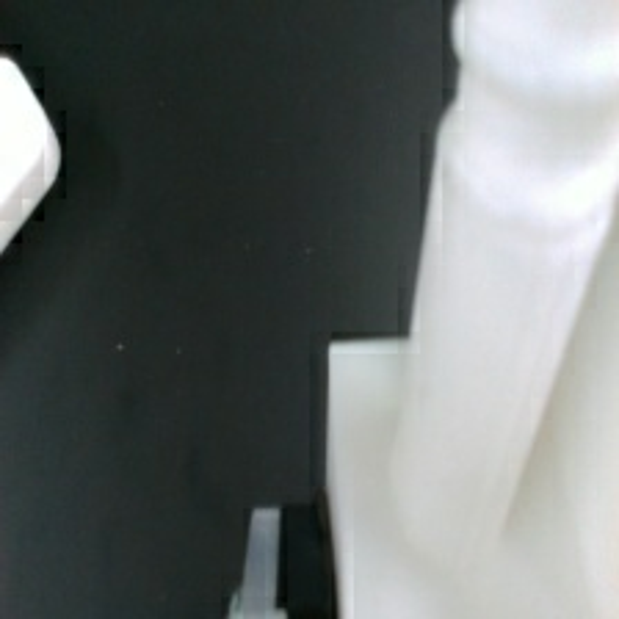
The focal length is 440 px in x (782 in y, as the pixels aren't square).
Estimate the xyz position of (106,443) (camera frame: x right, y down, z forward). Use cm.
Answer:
(-8.1, 3.1, 17.1)

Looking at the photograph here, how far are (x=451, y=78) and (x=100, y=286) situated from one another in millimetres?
172

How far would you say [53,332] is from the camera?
0.588ft

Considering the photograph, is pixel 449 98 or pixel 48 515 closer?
pixel 48 515

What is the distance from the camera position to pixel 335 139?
20.7 centimetres

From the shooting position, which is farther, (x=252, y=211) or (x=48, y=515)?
(x=252, y=211)

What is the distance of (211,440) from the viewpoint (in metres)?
0.174

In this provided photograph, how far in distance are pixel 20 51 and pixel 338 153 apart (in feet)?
0.502

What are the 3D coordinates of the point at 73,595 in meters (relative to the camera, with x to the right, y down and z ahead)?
(-0.087, 0.059, 0.159)

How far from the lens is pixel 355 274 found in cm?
19.3

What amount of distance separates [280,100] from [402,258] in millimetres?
72

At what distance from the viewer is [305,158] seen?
20.4cm

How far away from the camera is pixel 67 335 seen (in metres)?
0.179

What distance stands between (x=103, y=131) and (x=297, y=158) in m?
0.088

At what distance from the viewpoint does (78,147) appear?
7.78 inches

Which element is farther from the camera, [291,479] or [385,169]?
[385,169]

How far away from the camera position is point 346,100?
0.694 feet

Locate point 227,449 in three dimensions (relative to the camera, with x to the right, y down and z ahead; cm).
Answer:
(-3.4, 3.2, 17.3)

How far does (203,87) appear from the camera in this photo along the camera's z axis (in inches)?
8.20

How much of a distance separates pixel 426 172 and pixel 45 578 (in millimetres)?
183

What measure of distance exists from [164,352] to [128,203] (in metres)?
0.044
